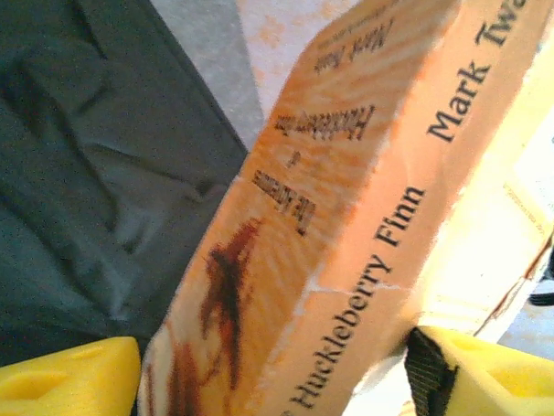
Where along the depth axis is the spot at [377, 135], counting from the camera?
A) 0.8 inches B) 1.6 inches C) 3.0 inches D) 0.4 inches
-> C) 3.0 inches
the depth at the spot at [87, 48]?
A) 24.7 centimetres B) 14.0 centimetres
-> A) 24.7 centimetres
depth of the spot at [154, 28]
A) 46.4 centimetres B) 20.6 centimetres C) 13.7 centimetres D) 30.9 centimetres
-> D) 30.9 centimetres
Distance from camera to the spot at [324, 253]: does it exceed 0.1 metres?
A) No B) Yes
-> A) No
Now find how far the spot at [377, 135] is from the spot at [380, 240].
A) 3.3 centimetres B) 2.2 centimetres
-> B) 2.2 centimetres
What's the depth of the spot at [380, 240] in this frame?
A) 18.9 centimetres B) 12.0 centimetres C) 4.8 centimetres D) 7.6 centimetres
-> D) 7.6 centimetres
